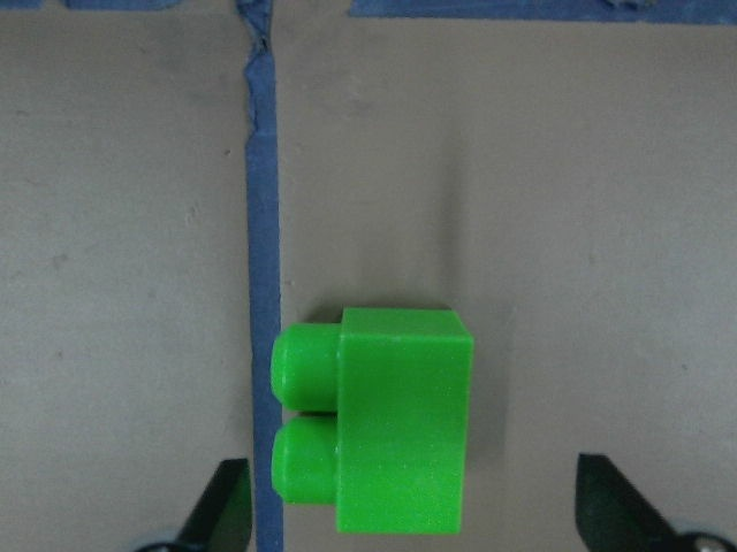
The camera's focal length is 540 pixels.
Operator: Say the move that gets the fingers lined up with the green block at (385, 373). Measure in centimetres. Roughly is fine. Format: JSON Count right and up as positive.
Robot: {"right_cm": -1, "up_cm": 3}
